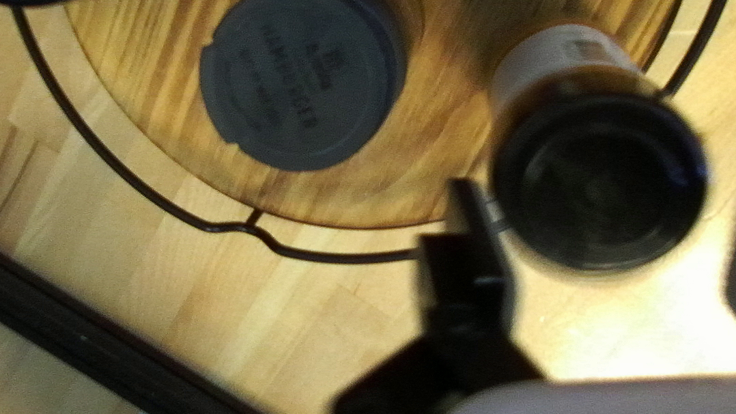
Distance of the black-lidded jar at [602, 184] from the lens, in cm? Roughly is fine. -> Estimated at 15 cm.
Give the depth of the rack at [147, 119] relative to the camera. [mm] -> 282 mm, roughly.
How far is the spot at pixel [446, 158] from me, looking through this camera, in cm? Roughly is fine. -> The depth is 27 cm.
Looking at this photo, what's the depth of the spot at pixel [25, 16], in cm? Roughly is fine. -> The camera is 30 cm from the spot at pixel [25, 16].
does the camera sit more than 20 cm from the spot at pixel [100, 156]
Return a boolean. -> True
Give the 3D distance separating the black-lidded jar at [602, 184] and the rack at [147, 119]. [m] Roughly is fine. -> Approximately 0.19 m.
